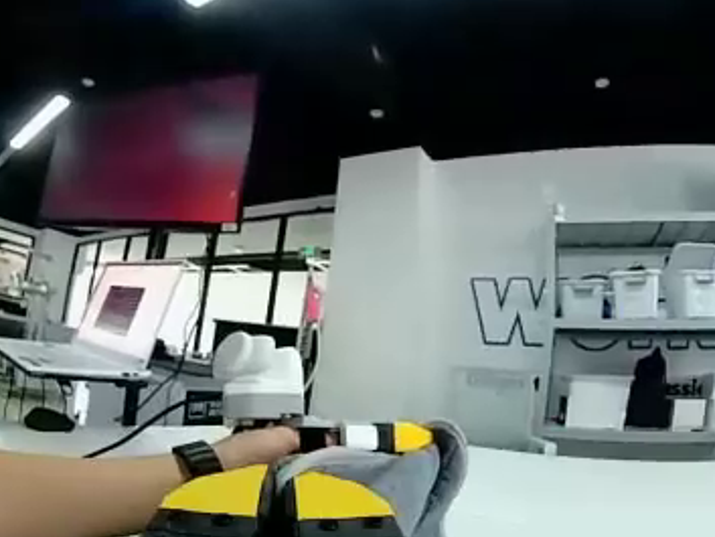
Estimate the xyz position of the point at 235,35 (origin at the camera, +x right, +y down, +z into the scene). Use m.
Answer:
(-0.703, -1.491, 2.346)

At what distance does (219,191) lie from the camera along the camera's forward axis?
0.781 meters

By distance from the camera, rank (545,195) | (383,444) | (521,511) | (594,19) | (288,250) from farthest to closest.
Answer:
(288,250), (545,195), (594,19), (521,511), (383,444)

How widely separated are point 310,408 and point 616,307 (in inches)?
86.35

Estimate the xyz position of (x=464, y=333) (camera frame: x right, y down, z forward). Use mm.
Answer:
(763, 444, 2917)

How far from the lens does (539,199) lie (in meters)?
2.885

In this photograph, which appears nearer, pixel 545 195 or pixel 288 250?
pixel 545 195

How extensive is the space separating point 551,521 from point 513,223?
2.648 metres

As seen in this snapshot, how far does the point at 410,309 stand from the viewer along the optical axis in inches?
116.16

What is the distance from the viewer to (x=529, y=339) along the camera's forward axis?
270.9 centimetres

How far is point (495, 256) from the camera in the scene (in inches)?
116.14

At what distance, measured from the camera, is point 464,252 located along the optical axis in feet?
10.026

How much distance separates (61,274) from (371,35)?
17.547 feet

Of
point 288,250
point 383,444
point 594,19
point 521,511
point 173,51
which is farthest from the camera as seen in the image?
point 288,250

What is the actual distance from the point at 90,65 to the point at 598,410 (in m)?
4.095

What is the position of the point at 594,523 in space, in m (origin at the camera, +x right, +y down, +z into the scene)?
(0.382, 0.370, 0.488)

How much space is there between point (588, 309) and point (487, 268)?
0.908 meters

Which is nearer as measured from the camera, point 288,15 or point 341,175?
point 288,15

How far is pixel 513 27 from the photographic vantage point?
2.067 m

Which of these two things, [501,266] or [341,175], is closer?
[501,266]

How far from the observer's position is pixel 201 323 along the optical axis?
4718mm

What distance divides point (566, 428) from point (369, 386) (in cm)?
142.0

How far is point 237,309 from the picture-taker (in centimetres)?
455.3
